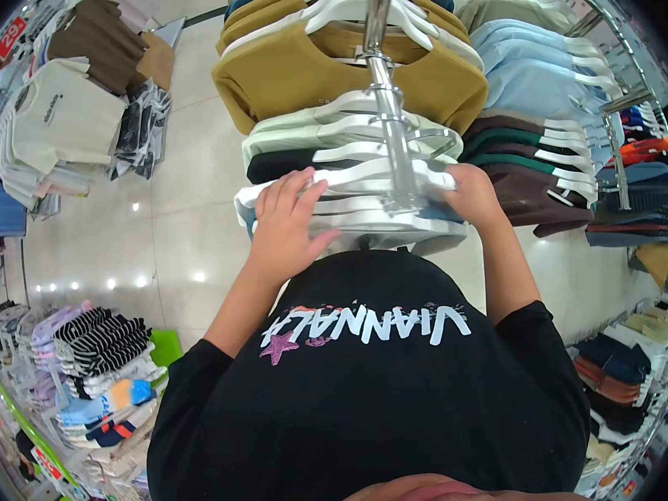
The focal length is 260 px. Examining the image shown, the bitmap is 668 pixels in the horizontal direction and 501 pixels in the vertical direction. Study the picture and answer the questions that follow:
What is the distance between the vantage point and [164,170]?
152.4cm

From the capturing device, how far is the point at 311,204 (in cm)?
32.8

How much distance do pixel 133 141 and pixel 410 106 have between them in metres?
1.688

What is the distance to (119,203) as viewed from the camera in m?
1.480

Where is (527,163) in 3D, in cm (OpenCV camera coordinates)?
(45.0, -20.4, 44.8)

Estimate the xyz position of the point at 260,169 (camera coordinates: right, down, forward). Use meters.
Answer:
(-0.150, -0.169, 0.499)

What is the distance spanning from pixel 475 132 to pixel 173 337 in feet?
6.961

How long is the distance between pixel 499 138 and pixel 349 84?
390mm

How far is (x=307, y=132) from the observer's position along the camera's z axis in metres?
0.407

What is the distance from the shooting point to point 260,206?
13.84 inches

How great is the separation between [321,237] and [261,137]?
0.240 metres

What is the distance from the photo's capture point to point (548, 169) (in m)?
0.427

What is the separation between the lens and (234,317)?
13.57 inches

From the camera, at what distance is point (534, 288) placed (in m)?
0.316

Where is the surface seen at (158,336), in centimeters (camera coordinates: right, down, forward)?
(-136.3, 66.7, 159.0)

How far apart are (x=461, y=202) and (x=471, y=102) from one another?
20.1 centimetres

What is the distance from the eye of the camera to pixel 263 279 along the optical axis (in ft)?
1.155
